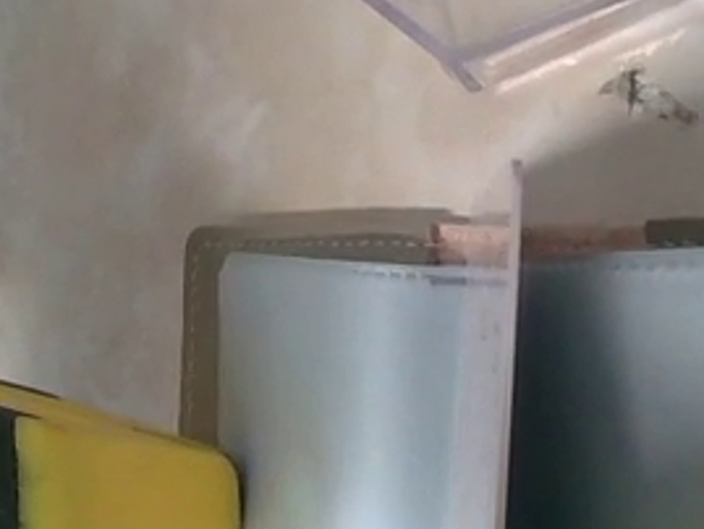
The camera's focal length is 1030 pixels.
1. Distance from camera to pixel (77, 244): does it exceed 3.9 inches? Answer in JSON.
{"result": true}
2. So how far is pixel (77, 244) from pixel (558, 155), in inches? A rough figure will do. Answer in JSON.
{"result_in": 5}
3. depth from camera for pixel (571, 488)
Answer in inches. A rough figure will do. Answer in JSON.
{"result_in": 4}
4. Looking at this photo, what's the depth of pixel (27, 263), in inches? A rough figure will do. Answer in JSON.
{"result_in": 9}
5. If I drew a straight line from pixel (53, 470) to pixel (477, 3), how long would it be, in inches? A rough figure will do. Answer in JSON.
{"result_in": 3}
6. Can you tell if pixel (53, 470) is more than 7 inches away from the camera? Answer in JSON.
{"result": false}
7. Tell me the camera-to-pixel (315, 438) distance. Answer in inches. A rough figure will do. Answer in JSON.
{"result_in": 6}
